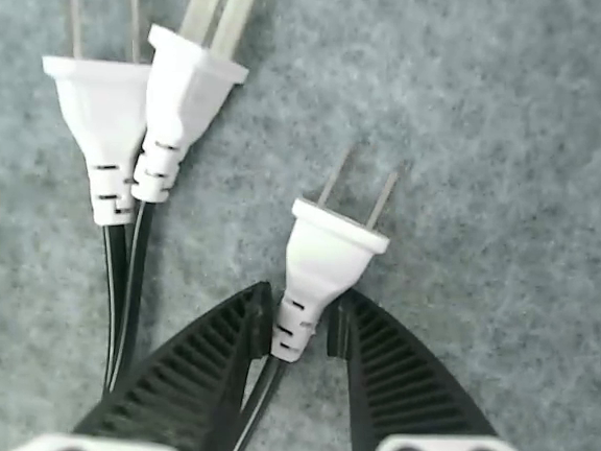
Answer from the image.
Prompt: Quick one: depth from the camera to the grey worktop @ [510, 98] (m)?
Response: About 0.125 m

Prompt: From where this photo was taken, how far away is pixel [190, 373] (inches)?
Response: About 3.7 in

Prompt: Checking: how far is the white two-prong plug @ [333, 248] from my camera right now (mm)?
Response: About 114 mm

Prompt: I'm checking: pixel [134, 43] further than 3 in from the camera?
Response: Yes

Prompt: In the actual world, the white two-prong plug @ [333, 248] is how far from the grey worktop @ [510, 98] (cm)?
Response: About 6.2 cm

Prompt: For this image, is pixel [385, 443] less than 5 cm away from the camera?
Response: No

